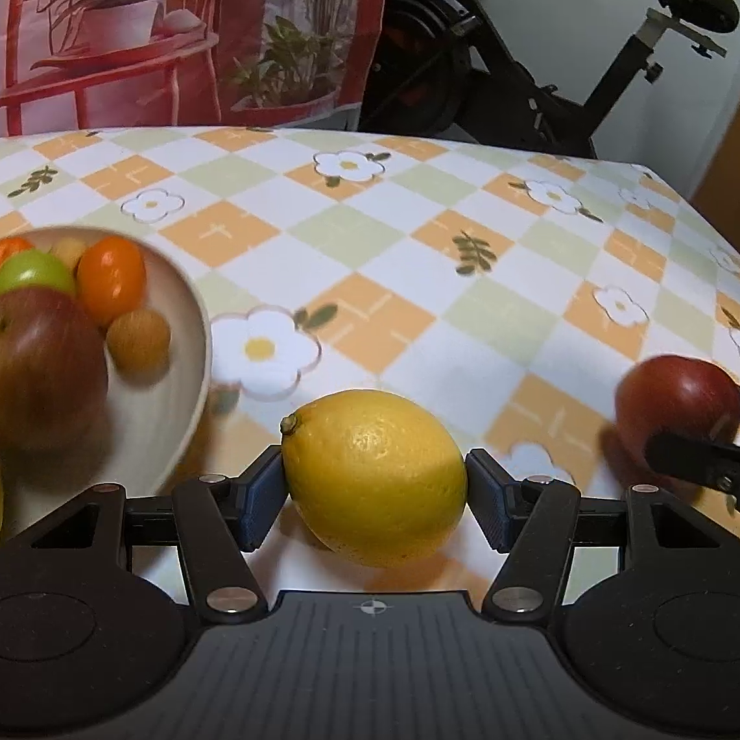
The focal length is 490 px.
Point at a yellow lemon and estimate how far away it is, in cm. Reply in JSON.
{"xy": [375, 478], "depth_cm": 12.4}
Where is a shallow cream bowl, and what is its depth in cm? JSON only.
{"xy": [193, 352], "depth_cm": 19.3}
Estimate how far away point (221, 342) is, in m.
0.222
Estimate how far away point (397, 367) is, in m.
0.230
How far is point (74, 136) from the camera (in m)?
0.353
